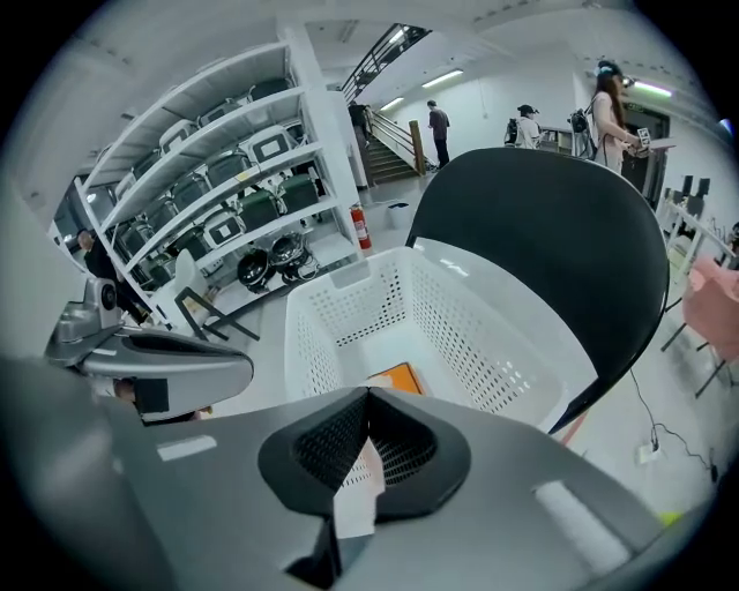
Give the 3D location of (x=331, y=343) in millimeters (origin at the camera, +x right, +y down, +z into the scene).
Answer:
(-93, 103, 414)

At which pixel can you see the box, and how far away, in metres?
[400, 376], 0.289 metres

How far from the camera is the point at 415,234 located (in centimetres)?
38.5

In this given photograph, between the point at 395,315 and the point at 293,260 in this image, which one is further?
the point at 293,260

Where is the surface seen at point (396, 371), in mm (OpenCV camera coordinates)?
(47, 125, 299)

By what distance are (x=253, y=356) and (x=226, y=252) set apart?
804 mm

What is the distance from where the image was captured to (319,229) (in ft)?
5.80

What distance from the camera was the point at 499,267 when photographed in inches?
9.22

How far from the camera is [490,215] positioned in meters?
0.22

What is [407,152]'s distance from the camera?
3462mm

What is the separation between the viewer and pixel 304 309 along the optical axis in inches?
13.03

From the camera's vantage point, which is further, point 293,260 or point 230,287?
point 230,287

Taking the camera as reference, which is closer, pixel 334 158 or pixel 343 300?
pixel 343 300

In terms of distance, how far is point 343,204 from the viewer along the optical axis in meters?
1.23

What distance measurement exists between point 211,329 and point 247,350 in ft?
1.52

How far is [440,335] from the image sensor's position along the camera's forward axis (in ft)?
1.07

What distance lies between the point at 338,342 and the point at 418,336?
19.6 cm

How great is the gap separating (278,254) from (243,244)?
29.6cm
